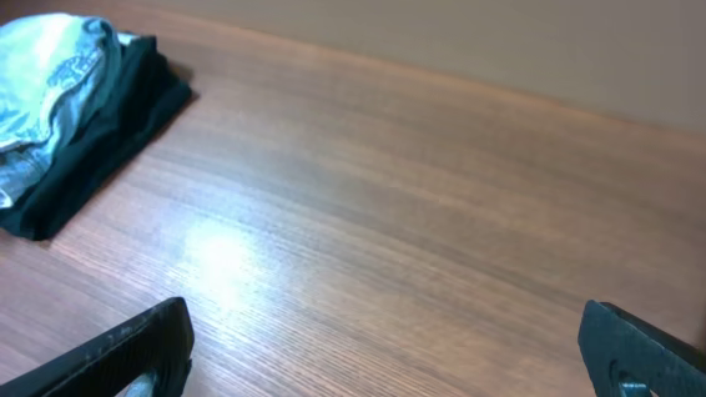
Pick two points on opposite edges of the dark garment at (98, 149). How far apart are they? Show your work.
Physical size ≈ 25.6 cm
Opposite edges: (30, 239), (167, 61)
Apparent size = √((167 - 30)² + (239 - 61)²) = 225 px
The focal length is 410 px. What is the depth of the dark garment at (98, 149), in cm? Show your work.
Distance = focal length · physical size / apparent size = 410 · 25.6 / 225 = 46.6 cm
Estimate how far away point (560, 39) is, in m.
0.409
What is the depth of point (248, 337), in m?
0.363
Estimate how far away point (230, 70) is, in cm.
55.8
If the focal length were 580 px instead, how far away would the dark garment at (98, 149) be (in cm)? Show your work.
Distance = focal length · physical size / apparent size = 580 · 25.6 / 225 = 66.0 cm
